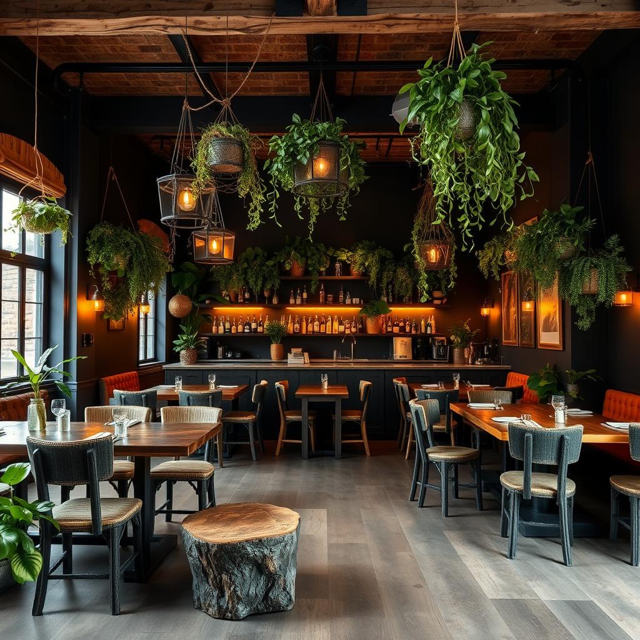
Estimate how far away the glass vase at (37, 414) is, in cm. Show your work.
Edges: (36, 397), (36, 431)
Actual size ≈ 22.9 cm
Size in pixels = 431 − 397 = 34 px
Focal length ≈ 580 px
Distance from the camera = focal length × actual size ÷ size in pixels = 580 × 22.9 ÷ 34 = 390.6 cm
